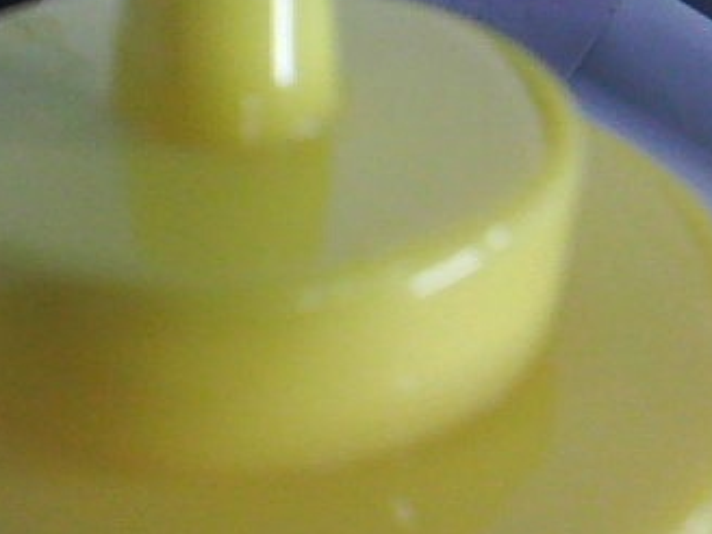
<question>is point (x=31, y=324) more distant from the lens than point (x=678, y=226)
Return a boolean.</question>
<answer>false</answer>
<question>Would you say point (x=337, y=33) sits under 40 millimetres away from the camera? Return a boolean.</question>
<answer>false</answer>
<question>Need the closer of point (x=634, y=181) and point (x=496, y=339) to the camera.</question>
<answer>point (x=496, y=339)</answer>
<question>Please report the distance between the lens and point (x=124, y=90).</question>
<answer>61 millimetres</answer>
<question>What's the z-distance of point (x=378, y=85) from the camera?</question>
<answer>69 millimetres</answer>
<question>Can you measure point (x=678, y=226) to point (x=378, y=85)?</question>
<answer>22 millimetres</answer>
